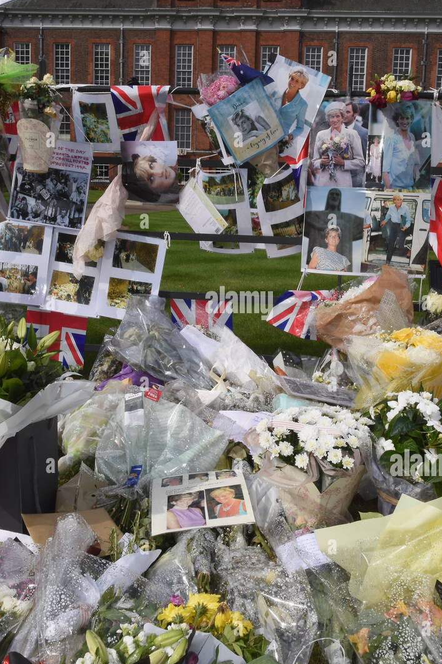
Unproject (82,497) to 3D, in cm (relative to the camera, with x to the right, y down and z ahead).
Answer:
(-61, 73, 287)

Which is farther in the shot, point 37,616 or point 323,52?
point 323,52

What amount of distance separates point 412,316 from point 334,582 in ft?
6.05

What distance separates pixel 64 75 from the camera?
31697 mm

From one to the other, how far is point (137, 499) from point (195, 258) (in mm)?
6733

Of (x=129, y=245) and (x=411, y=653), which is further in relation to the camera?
(x=129, y=245)

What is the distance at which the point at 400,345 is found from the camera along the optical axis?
297cm

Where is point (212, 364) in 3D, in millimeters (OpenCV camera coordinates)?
(-49, 191, 3809)

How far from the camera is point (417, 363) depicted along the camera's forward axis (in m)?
2.85

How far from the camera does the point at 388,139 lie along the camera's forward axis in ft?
12.4

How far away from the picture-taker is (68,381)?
2.82 meters

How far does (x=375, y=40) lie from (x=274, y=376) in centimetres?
3066

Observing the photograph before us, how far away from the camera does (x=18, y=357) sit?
2.46 m

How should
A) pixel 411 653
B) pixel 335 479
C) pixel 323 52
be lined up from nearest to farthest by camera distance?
pixel 411 653, pixel 335 479, pixel 323 52

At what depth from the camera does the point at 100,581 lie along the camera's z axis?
6.41 feet

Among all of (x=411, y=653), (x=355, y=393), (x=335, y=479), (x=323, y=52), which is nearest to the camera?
(x=411, y=653)

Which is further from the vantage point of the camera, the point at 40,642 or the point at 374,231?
the point at 374,231

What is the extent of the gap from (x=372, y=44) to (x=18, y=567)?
106ft

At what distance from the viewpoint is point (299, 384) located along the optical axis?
11.0ft

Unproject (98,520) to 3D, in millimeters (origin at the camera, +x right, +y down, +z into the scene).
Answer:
(-493, 761, 2600)

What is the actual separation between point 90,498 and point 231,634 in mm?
1175

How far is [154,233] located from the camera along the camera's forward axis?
417cm

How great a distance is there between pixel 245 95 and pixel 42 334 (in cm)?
210
